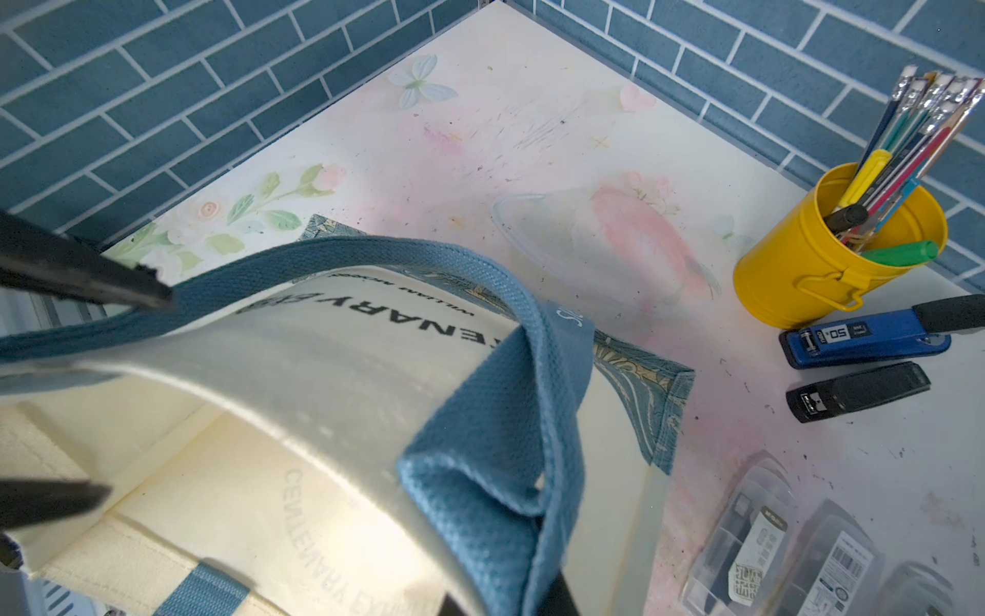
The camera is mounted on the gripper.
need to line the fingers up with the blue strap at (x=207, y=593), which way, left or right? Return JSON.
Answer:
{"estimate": "left"}
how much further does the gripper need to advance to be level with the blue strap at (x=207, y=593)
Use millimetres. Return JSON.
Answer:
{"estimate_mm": 58}
